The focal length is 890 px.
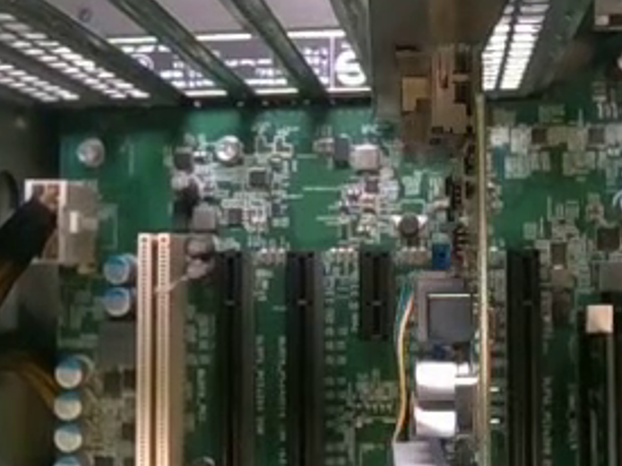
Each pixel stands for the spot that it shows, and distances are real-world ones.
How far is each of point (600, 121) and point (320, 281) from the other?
91 millimetres

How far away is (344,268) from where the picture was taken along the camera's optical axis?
10.10 inches

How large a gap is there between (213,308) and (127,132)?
59 mm

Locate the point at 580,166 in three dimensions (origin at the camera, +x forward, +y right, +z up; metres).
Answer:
(0.247, 0.076, 0.019)

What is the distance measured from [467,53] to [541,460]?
0.13 meters

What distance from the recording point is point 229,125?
0.26 metres

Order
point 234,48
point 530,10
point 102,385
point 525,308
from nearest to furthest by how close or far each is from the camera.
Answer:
1. point 530,10
2. point 234,48
3. point 525,308
4. point 102,385

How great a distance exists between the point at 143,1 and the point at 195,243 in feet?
0.32

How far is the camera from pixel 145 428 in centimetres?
24.9

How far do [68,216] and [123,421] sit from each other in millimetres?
62

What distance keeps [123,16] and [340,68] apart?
3.24 inches

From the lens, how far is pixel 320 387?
254 mm

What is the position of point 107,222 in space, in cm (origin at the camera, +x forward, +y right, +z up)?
(26.8, -6.0, 0.3)

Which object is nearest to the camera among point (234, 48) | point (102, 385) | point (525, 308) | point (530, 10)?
point (530, 10)

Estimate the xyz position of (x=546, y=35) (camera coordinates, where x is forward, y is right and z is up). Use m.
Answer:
(0.186, 0.050, 0.042)

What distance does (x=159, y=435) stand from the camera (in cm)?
24.9

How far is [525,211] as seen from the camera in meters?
0.25

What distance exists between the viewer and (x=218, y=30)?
0.624 ft

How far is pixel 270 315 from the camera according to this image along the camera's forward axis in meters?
0.26

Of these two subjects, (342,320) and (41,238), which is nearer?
(41,238)

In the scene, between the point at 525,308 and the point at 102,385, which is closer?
the point at 525,308

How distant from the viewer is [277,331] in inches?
10.15
